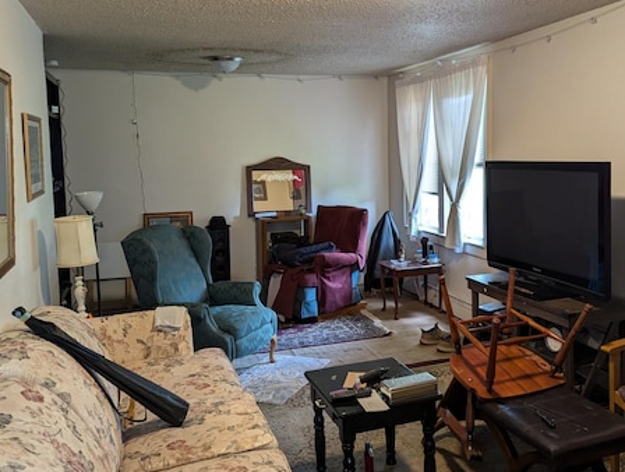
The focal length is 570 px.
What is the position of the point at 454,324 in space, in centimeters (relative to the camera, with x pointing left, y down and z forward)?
(-70, 43, 283)

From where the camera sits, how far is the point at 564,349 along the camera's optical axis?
2.57m

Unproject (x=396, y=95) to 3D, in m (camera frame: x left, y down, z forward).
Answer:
(-0.89, -1.47, 5.89)

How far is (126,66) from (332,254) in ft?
8.32

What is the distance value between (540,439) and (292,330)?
3048 millimetres

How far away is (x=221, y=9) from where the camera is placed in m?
3.18

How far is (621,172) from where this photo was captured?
3214 millimetres

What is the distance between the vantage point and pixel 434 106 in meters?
5.09

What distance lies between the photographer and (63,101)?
5.43 meters

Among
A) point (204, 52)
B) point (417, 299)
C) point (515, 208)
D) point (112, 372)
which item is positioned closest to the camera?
point (112, 372)

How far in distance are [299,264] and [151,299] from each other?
5.50ft

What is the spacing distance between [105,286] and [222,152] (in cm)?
172

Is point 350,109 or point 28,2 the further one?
point 350,109

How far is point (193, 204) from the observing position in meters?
5.86

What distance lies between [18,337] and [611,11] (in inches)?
132

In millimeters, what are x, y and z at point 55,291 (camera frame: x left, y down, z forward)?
(1605, 338, 3747)

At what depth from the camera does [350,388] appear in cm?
251

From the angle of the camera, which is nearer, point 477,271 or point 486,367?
point 486,367

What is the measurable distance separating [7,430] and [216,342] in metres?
2.27

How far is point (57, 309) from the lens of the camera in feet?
9.02

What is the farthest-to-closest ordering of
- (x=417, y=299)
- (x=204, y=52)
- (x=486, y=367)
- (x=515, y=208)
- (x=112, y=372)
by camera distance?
(x=417, y=299) > (x=204, y=52) > (x=515, y=208) > (x=486, y=367) > (x=112, y=372)

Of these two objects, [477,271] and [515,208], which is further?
[477,271]

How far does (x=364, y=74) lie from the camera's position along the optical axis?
6.05m
